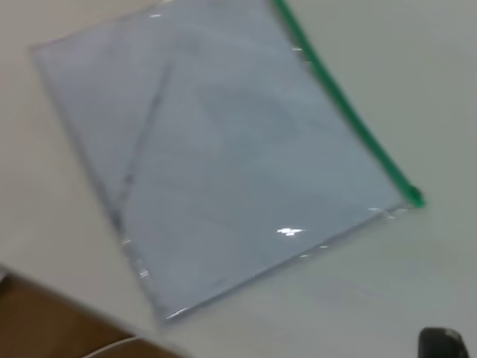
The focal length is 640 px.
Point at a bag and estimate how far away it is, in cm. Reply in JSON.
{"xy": [223, 128], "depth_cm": 57.0}
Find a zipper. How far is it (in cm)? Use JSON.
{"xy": [335, 90], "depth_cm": 60.1}
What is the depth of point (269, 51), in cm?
62.0
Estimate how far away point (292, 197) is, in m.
0.538
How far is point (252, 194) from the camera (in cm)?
53.6
